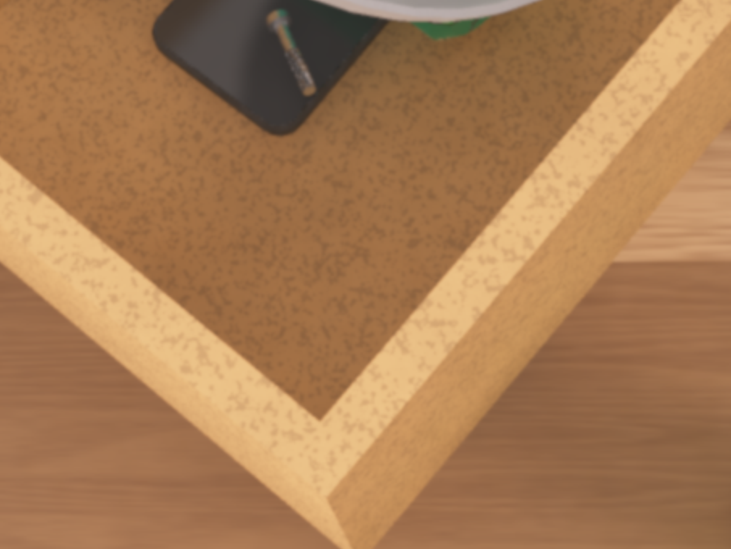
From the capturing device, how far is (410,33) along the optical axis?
0.615 meters

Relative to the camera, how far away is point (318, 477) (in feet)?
1.318

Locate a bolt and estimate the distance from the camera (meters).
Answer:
(281,28), 0.601 meters

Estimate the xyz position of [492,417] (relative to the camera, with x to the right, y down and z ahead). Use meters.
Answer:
(0.046, 0.052, 0.576)

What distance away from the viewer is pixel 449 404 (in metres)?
0.477

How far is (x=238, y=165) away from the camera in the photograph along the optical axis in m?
0.604

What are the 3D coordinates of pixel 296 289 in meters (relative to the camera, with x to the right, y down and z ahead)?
(-0.026, 0.006, 0.589)

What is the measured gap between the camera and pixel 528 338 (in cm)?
53.2

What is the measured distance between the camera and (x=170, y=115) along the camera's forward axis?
2.004ft

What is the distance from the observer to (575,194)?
0.419 meters

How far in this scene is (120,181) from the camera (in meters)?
0.604
